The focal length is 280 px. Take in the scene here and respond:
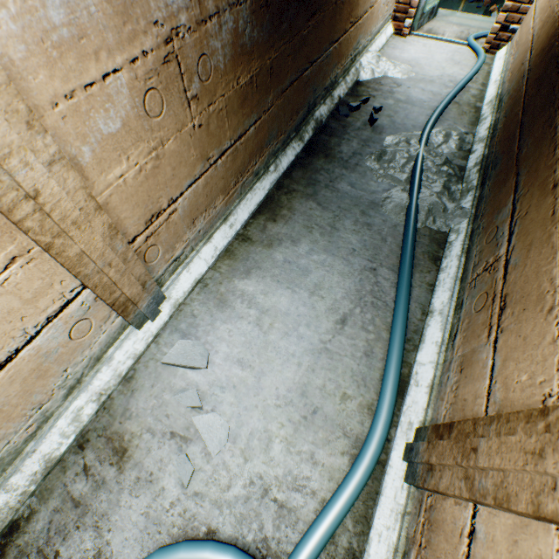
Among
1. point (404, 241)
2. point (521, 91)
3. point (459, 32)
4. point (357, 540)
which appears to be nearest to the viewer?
point (357, 540)

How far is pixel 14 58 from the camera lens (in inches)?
30.2

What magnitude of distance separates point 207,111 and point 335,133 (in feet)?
6.25

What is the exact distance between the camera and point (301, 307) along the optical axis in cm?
193

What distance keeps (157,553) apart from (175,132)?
6.27 ft

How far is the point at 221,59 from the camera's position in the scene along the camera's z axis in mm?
1463

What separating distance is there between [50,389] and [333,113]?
350cm

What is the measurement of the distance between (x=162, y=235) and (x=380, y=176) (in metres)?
2.05

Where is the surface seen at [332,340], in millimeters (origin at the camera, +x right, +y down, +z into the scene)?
(342, 393, 1810)

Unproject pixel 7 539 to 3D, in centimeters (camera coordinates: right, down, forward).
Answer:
(-126, 121, 130)

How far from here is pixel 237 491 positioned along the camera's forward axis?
1.40 m

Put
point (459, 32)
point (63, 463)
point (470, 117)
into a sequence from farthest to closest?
1. point (459, 32)
2. point (470, 117)
3. point (63, 463)

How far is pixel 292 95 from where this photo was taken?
7.72 ft

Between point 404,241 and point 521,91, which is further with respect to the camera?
point 521,91

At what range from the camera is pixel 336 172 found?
2.67m

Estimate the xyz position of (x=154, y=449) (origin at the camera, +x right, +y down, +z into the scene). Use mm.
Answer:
(-667, 904, 1487)

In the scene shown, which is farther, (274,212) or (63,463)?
(274,212)

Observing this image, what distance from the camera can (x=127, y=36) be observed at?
101cm

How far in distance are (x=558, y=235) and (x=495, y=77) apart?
3.78m

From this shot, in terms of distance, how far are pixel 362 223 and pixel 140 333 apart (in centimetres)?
185

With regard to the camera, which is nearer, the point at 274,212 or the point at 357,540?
the point at 357,540

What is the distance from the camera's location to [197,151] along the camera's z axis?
1584 millimetres

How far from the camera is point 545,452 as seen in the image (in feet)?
2.19
